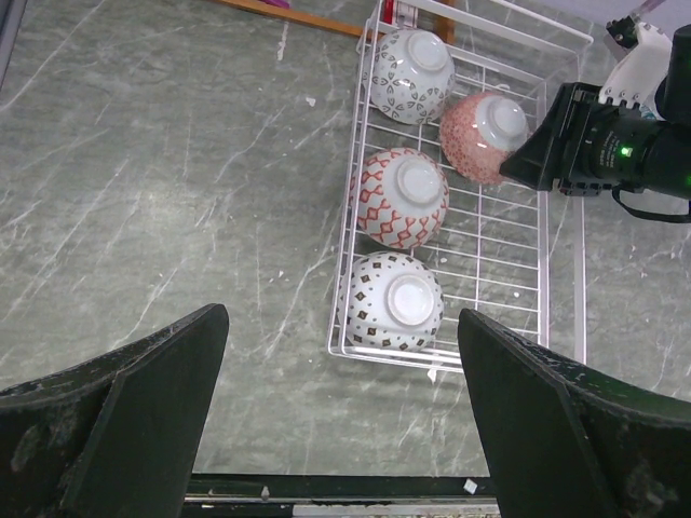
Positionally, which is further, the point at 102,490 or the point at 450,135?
the point at 450,135

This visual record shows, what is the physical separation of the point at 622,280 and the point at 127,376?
27.08 inches

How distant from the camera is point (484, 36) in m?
0.626

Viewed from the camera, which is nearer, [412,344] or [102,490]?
[102,490]

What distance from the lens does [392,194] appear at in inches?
16.84

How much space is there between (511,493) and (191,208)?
433 mm

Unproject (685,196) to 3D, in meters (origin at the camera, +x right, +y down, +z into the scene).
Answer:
(0.267, -0.051, 0.327)

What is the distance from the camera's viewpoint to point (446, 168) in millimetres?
560

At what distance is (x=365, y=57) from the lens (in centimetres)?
54.9

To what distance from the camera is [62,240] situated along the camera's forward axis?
1.384ft

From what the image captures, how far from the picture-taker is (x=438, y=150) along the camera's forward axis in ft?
1.850

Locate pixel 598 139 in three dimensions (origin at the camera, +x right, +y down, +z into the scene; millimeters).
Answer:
(227, -109, 373)

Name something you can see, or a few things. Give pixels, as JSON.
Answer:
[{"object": "rack", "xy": [445, 357]}]

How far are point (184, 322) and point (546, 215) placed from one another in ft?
1.702

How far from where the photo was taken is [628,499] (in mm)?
61

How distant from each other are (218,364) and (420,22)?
59.1 cm

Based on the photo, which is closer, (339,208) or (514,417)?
(514,417)

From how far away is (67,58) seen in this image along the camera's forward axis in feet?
1.501
